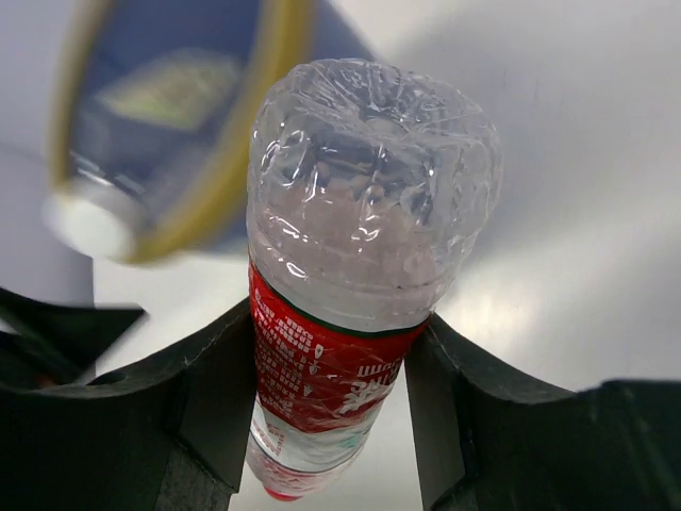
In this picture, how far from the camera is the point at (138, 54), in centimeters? 35.0 cm
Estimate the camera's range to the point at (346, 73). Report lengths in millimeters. 112 mm
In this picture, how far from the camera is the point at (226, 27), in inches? 14.2 in
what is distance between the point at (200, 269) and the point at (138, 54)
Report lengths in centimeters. 34.3 cm
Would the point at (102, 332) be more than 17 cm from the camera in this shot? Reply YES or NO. YES
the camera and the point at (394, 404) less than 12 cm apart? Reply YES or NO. YES
